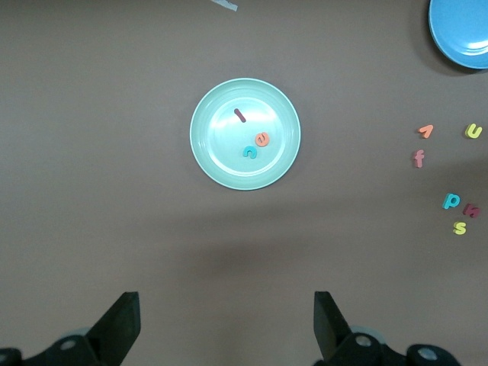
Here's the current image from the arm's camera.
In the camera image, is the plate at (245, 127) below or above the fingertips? above
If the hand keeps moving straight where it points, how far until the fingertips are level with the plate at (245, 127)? 392 mm
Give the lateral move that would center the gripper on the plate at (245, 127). 7 mm to the right
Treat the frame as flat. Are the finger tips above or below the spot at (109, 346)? above
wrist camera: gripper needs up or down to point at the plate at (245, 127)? up
